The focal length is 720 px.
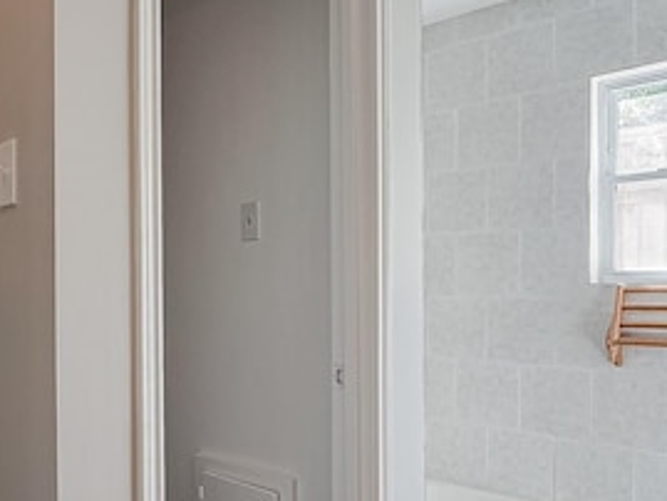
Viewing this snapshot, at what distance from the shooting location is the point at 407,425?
1.82 meters

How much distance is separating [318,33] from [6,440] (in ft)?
4.25

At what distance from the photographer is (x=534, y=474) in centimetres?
333

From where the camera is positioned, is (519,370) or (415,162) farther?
(519,370)

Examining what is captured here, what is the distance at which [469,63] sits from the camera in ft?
11.7

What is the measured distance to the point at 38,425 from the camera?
1.15 m

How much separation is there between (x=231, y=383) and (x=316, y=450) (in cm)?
38

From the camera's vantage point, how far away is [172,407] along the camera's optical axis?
238 cm

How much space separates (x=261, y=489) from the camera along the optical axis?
2.07m

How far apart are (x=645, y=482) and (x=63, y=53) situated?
2824 mm

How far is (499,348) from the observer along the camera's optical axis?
3445 millimetres

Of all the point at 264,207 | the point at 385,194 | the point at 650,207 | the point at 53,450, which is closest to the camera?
the point at 53,450

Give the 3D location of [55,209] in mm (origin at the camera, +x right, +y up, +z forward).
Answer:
(-454, 66, 1114)

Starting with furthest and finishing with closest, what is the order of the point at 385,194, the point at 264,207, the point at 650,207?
the point at 650,207 > the point at 264,207 > the point at 385,194

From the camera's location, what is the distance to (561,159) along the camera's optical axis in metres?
3.28

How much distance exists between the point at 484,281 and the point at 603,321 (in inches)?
21.5

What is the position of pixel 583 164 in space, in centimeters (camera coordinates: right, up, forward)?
(103, 36, 322)

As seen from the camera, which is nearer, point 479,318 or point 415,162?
point 415,162

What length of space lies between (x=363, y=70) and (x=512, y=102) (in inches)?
73.0

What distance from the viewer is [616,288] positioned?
313cm

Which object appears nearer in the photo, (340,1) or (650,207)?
(340,1)

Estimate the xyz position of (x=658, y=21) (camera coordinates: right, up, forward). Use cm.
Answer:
(127, 91, 308)

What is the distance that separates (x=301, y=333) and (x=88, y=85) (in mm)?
1026
